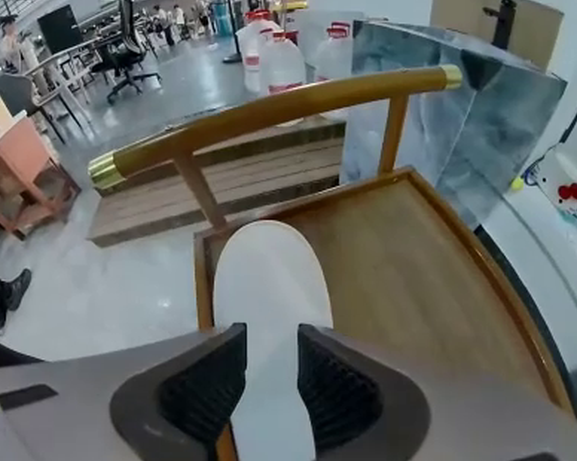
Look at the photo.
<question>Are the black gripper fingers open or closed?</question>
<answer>Open</answer>
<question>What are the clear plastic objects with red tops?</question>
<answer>Large plastic bottles (jugs)</answer>
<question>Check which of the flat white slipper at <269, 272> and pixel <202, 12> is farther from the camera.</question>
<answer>Pixel <202, 12>, by depth.</answer>
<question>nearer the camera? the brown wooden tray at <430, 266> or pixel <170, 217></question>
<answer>The brown wooden tray at <430, 266> is closer.</answer>
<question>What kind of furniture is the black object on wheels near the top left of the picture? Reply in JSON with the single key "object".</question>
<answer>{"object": "office chair"}</answer>
